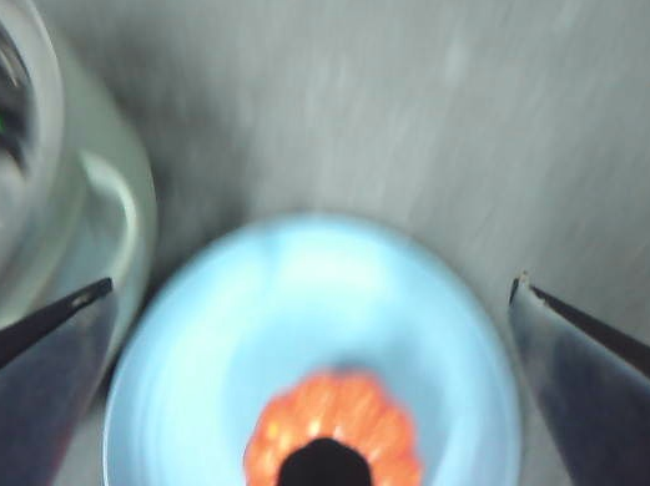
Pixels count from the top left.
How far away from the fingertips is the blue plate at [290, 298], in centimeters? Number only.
19.3
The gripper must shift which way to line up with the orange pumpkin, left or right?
right
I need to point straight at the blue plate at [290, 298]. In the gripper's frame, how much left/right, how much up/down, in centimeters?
1.4 left; 10.5 down
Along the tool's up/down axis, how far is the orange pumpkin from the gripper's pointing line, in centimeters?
10.6 down
